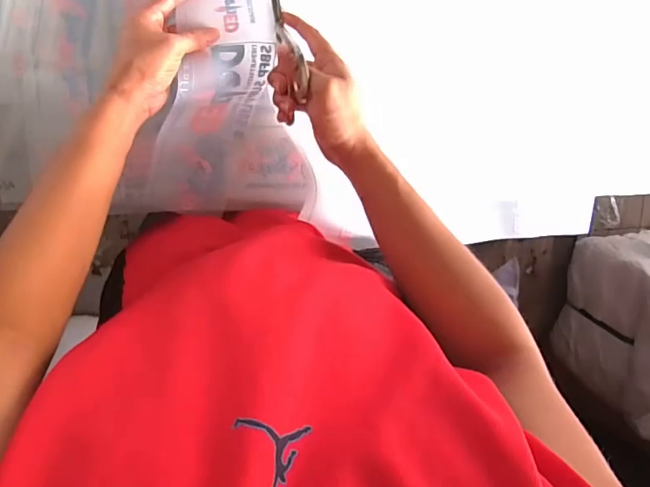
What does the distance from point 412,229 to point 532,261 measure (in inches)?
54.29

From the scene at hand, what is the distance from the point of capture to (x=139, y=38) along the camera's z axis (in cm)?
41.7

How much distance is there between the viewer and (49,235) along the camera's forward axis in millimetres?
347

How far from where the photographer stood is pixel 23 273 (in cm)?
32.3

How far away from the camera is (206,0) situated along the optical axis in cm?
47.1

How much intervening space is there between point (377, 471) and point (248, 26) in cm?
41.9

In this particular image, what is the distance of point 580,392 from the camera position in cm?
151.7

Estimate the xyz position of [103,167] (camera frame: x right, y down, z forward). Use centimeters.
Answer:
(-18.2, -6.3, 39.6)

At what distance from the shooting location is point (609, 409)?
1335 mm

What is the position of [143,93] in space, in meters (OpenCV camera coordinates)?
(-0.157, -0.134, 0.423)

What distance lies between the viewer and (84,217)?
37.6 centimetres

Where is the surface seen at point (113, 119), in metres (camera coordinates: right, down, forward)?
(-0.176, -0.106, 0.401)

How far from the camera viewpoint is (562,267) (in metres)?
1.626

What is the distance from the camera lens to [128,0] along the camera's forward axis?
49.0cm
